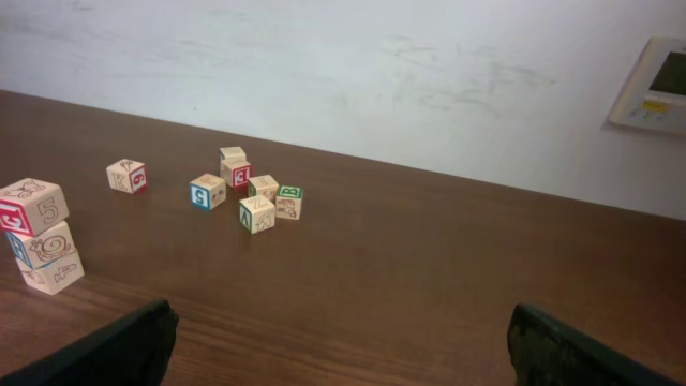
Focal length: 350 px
I want to know how far pixel (x=353, y=349) is from the camera. I need it in centimetres. Number only.
28.4
State how much farther from the camera pixel (x=148, y=154) is than pixel (x=479, y=347). I need it in centimetres. Number only.
22.1
I'm checking: pixel (x=584, y=201) further than 110 centimetres from the camera?
No.
